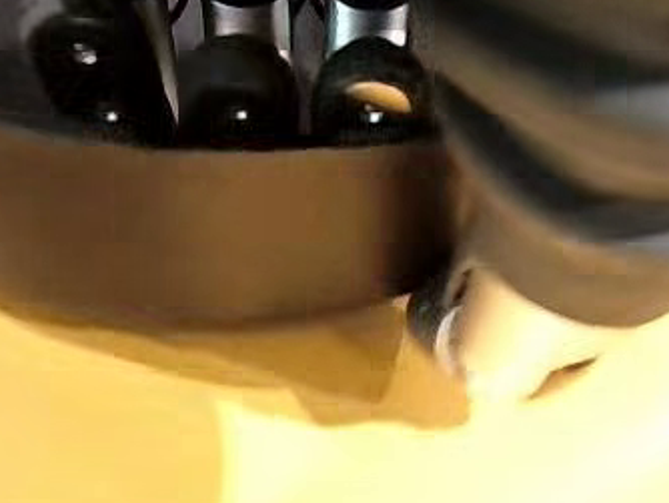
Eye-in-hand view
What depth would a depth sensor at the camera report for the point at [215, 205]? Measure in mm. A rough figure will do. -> 77
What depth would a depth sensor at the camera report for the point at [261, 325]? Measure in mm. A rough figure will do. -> 104
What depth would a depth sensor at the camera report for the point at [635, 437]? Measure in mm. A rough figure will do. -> 117
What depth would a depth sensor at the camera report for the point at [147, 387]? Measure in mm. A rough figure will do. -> 93
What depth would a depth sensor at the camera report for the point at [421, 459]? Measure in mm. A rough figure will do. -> 99
